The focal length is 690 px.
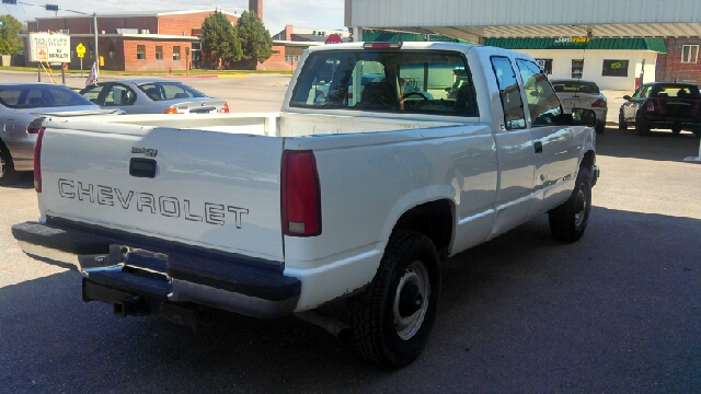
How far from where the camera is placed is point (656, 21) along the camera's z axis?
1603cm

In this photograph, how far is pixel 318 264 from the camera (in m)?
3.27

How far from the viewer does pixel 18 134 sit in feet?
31.6

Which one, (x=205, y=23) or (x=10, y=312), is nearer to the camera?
(x=10, y=312)

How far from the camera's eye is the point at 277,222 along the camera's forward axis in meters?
3.24

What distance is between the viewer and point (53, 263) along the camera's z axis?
13.0ft

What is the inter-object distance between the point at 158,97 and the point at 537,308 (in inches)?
419

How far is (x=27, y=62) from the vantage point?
74812mm

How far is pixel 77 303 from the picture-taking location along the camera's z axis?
16.5 feet

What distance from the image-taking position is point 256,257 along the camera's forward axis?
333 centimetres

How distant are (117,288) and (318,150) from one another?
1.34 meters

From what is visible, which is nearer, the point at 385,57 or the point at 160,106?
the point at 385,57

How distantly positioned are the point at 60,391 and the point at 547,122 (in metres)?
4.25

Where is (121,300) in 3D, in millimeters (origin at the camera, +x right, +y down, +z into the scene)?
(-1226, 553, 3666)

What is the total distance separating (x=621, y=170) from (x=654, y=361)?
9.16m

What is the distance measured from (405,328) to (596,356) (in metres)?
1.25

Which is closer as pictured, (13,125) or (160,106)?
(13,125)

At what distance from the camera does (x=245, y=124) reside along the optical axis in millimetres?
5738

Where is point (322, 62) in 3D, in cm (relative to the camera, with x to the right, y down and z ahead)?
(-24, -115, 587)

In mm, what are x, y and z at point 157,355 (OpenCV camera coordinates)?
(-1192, 976, 4230)

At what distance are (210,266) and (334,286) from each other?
0.61m

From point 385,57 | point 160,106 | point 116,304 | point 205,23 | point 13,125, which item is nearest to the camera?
point 116,304

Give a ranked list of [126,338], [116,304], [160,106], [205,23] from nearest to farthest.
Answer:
[116,304] < [126,338] < [160,106] < [205,23]
